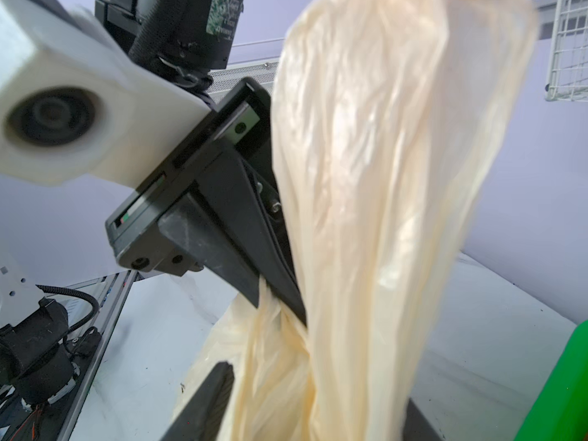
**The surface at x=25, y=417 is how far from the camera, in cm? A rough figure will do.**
40 cm

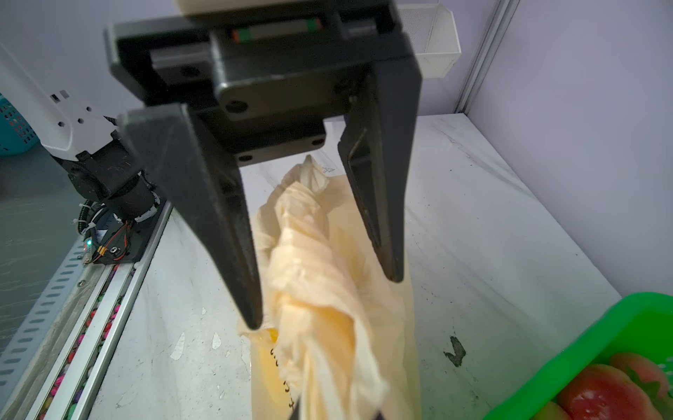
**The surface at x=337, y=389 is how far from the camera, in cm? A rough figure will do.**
6 cm

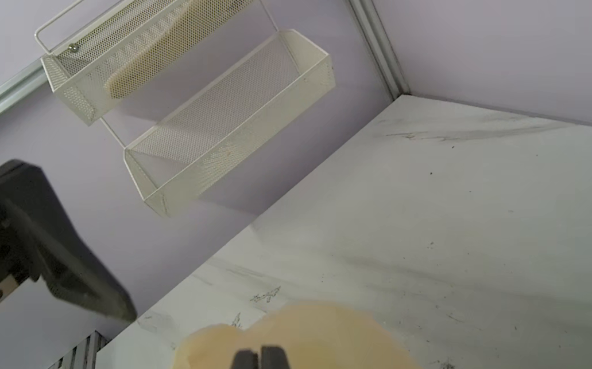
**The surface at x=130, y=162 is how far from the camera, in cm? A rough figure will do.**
56 cm

